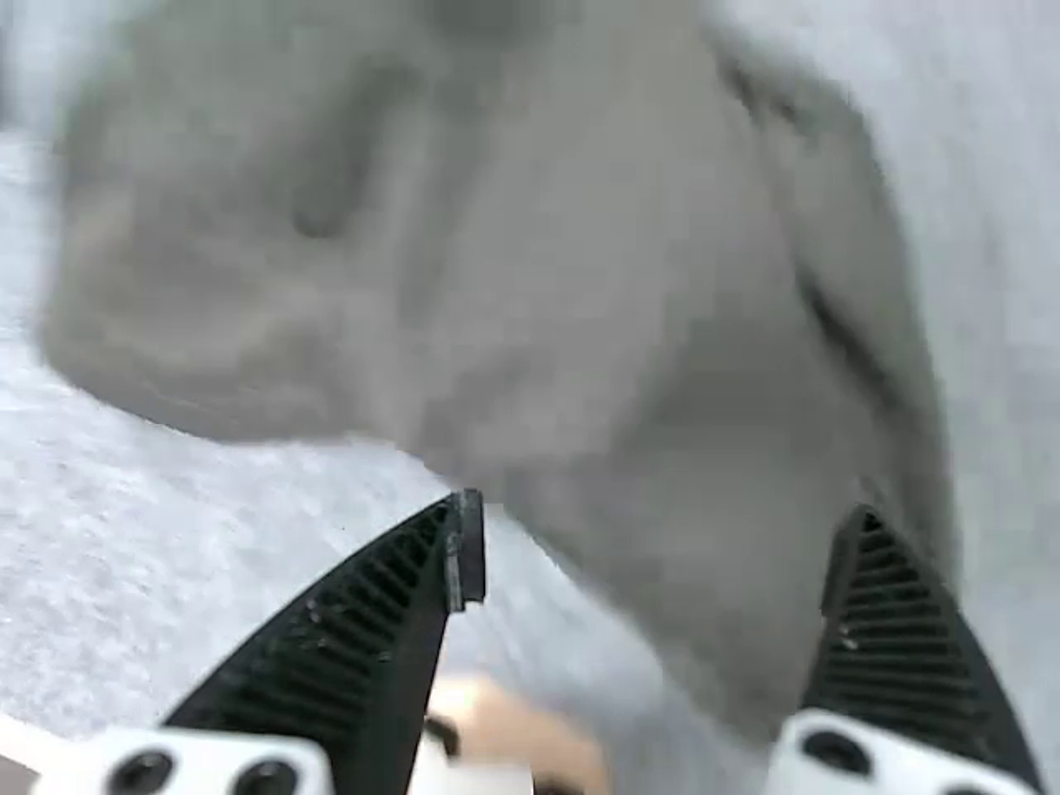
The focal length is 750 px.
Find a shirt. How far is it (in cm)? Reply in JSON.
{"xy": [547, 300], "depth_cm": 23.9}
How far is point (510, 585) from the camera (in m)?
0.256
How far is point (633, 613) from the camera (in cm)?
25.7
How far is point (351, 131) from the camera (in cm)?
23.0
